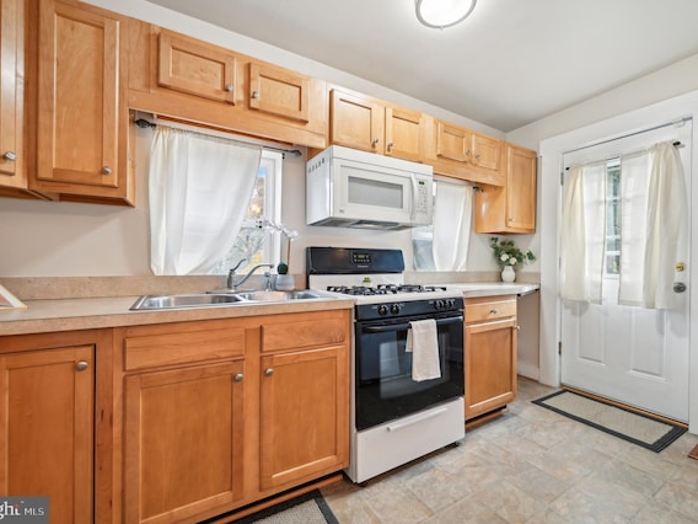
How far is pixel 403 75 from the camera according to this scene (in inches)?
95.8

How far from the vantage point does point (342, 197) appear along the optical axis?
76.0 inches

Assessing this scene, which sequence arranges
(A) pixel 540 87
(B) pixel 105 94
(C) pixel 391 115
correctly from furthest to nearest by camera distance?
(A) pixel 540 87, (C) pixel 391 115, (B) pixel 105 94

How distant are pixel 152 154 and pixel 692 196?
3415mm

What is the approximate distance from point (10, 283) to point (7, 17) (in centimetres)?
109

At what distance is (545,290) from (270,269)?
252cm

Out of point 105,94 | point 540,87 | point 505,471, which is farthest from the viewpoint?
point 540,87

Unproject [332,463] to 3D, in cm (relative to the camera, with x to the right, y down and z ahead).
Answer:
(-8, 101, 161)

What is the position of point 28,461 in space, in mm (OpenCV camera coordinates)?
(-1045, 653, 1080)

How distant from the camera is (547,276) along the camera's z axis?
2.96 meters

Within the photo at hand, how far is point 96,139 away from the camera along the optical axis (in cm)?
143

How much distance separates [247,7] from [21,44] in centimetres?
106

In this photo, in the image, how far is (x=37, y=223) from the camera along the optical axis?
5.22 feet

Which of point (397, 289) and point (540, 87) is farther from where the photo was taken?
point (540, 87)

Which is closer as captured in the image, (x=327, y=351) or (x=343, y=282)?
(x=327, y=351)

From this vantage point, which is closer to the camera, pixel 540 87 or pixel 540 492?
pixel 540 492

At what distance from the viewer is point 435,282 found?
286 cm

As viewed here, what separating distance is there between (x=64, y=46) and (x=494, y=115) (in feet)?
10.2

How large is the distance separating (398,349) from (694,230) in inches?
86.1

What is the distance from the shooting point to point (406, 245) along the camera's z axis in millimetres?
2720

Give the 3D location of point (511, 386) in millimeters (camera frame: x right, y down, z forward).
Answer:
(1218, 930, 2359)

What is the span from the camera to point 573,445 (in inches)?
77.2

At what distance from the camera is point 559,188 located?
2.89 m
